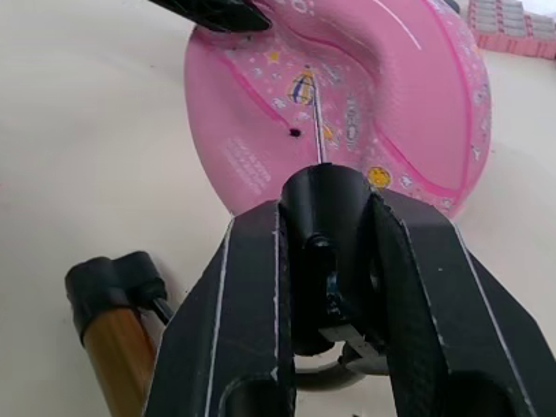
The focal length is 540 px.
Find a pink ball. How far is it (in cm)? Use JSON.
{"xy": [361, 38], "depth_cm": 24.8}
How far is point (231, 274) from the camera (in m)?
0.07
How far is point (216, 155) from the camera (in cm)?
29.0
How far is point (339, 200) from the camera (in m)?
0.09
